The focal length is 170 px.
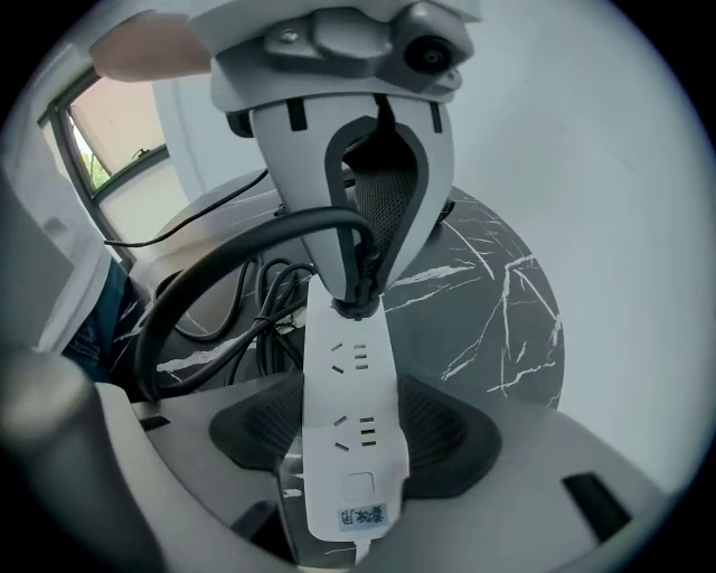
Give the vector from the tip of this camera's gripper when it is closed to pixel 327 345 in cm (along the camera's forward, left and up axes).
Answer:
(-0.6, 1.2, 1.9)

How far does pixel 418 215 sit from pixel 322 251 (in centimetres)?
5.3

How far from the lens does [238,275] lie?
0.493 ft

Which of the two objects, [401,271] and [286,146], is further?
[401,271]

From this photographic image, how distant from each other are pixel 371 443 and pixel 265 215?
0.970 ft

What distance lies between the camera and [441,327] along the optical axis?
0.145 metres

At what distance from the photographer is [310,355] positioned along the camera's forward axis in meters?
0.098

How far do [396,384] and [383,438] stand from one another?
0.102ft

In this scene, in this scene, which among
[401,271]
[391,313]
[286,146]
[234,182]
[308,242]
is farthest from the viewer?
[234,182]

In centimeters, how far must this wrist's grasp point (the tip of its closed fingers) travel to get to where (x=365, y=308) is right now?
4.3

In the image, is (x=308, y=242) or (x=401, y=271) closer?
(x=308, y=242)

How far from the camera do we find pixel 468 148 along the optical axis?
1.121 ft

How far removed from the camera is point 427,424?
2.35 inches

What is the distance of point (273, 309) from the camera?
12.9cm

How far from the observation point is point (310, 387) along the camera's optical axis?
0.088m

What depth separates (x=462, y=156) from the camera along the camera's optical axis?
36.4 cm

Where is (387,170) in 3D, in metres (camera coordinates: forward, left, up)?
(0.083, -0.017, 0.067)

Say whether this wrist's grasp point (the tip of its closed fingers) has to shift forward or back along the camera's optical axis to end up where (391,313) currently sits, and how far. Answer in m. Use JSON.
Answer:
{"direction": "forward", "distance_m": 0.044}

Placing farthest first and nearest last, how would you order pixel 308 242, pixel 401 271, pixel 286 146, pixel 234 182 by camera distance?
pixel 234 182 → pixel 401 271 → pixel 308 242 → pixel 286 146

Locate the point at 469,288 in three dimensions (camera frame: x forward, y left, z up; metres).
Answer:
(0.176, -0.131, 0.002)

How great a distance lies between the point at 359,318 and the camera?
0.354 feet

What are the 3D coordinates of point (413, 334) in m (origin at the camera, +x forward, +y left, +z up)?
(0.140, -0.049, -0.039)

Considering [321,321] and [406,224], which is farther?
[321,321]

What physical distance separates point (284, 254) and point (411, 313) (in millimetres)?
153

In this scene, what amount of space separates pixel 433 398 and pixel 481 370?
0.329ft

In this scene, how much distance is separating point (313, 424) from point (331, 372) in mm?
31

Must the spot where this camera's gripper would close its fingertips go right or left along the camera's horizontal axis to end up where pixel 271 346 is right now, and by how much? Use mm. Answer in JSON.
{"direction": "left", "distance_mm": 58}
